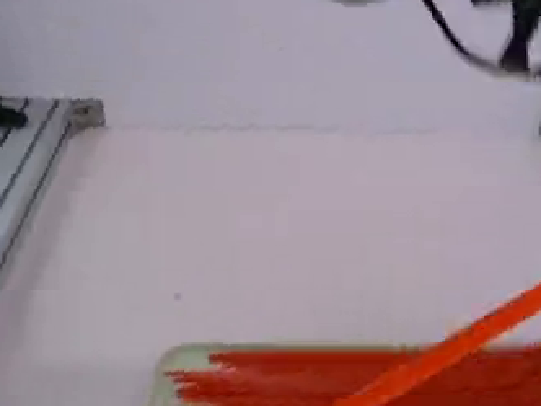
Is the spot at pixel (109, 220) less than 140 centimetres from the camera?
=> yes
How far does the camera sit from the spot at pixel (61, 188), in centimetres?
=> It's about 75.2 centimetres away.
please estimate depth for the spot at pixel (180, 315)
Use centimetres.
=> It's 58.1 centimetres away.
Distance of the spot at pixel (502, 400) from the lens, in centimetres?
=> I'd say 49.7 centimetres.
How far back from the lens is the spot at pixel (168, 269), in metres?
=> I'd say 0.635 metres.
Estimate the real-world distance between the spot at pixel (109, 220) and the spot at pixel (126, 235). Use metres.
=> It's about 0.035 metres.
